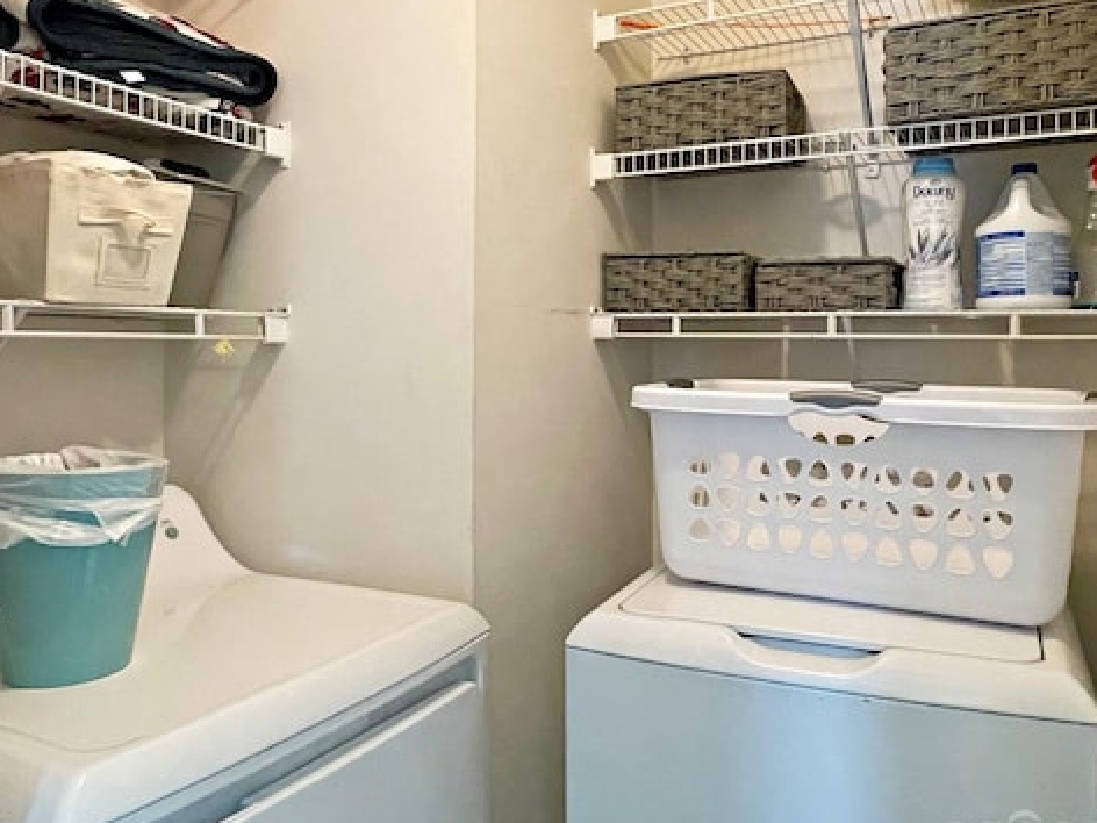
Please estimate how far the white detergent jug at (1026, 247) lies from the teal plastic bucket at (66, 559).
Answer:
1.40m
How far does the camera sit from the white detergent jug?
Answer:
1.66m
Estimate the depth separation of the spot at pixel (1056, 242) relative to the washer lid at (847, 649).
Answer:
0.22m
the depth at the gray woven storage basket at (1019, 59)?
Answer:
1.63m
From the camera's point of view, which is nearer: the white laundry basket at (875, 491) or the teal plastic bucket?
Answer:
the teal plastic bucket
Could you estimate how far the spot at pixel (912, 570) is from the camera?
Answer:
1.49m
